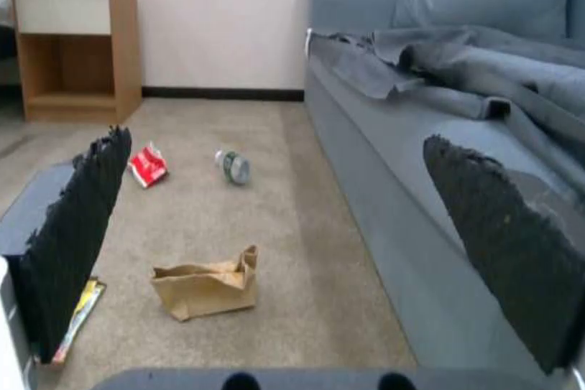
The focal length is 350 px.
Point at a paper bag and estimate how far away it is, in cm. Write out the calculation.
Position in the image: (208, 285)
Edges: (159, 297), (256, 275)
Apparent size = sqrt((256 - 159)**2 + (297 - 275)**2) = 99 px
Physical size ~ 17.0 cm
Distance = focal length * physical size / apparent size = 350 * 17.0 / 99 = 60.1 cm
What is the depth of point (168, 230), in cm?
81.7
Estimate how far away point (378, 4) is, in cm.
152.6
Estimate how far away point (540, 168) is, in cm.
31.0
